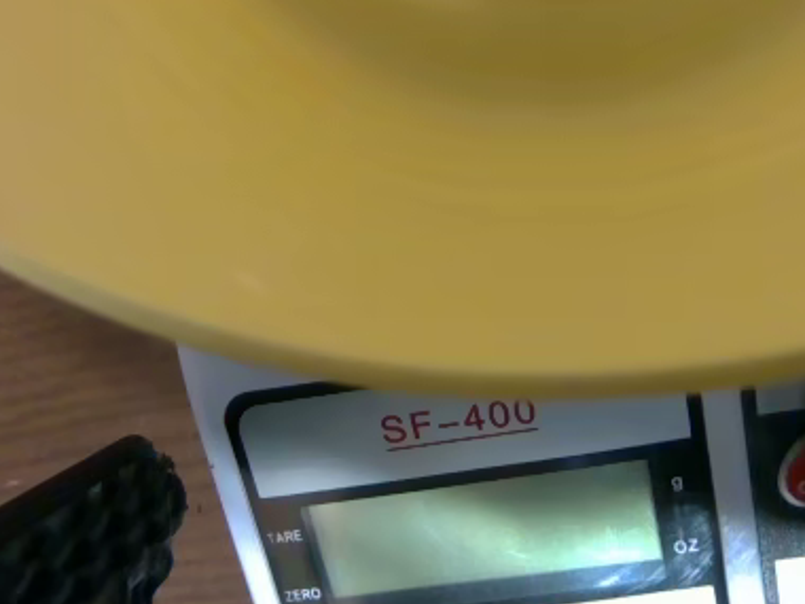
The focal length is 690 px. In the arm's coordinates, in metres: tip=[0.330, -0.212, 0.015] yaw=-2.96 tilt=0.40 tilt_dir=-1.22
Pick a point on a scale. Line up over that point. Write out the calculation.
Scale: pixel (452, 424)
Where the gripper would land: (493, 461)
Gap right in the image ≈ -0.006 m
Gap up in the image ≈ 0.005 m
Image right, in the arm's axes = (cos(yaw), sin(yaw)) = (cos(-2.96), sin(-2.96)) = (-0.984, -0.181)
Image up, in the arm's axes = (-sin(yaw), cos(yaw)) = (0.181, -0.984)
Move = gap right · image right + gap up · image up = -0.006 · (-0.984, -0.181) + 0.005 · (0.181, -0.984) = (0.007, -0.004) m
New position = tip + move = (0.330, -0.212) + (0.007, -0.004) = (0.337, -0.216) m
Length of the move = √(0.007² + (-0.004)²) = 0.008 m
Lined up to begin with (within 0.02 m)? 0.008 < 0.02, so yes
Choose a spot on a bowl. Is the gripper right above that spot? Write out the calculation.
Bowl: pixel (492, 102)
Where the gripper would land: (493, 461)
Gap right in the image ≈ 0.001 m
Gap up in the image ≈ 0.049 m
Image right, in the arm's axes = (cos(yaw), sin(yaw)) = (cos(-2.96), sin(-2.96)) = (-0.984, -0.181)
Image up, in the arm's axes = (-sin(yaw), cos(yaw)) = (0.181, -0.984)
Move = gap right · image right + gap up · image up = 0.001 · (-0.984, -0.181) + 0.049 · (0.181, -0.984) = (0.008, -0.048) m
New position = tip + move = (0.330, -0.212) + (0.008, -0.048) = (0.338, -0.260) m
Length of the move = √(0.008² + (-0.048)²) = 0.049 m
Lined up (within 0.02 m)? 0.049 ≥ 0.02, so no
